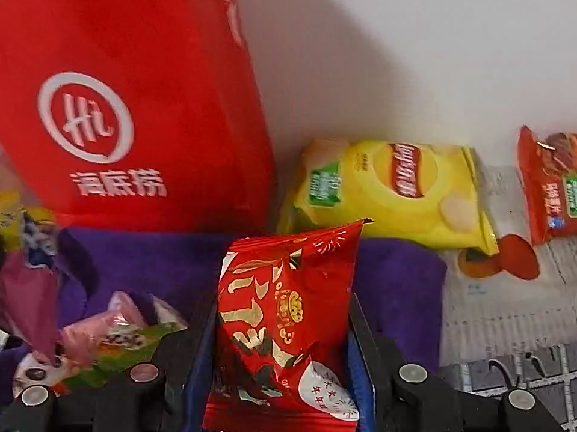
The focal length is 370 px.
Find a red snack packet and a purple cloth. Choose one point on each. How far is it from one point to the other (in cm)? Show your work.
Red snack packet: pixel (283, 289), depth ≈ 9.4 cm
Purple cloth: pixel (399, 278), depth ≈ 25.9 cm
Difference across the image ≈ 9.3 cm
Depth difference = 25.9 − 9.4 = 16.5 cm
Distance = √(difference across the image² + depth difference²) = √(9.3² + 16.5²) = 18.9 cm
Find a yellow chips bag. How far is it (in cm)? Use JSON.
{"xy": [420, 191], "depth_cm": 30.0}
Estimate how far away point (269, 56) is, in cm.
30.9
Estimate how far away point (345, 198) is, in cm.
30.1
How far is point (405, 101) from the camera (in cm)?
32.9
